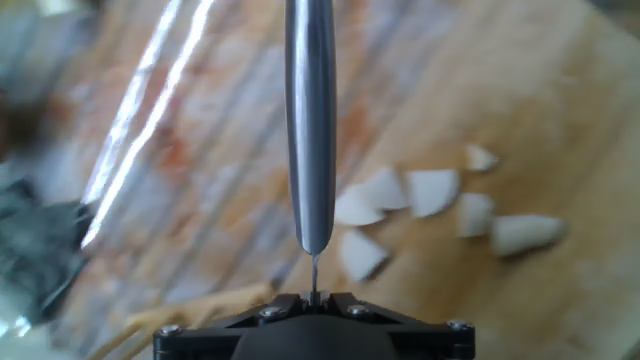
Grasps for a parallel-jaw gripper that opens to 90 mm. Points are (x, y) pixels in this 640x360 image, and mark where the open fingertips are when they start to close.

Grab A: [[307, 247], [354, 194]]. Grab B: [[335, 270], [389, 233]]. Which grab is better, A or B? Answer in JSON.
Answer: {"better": "B", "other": "misses"}

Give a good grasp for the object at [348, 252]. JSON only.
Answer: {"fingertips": [[329, 236], [394, 269]]}

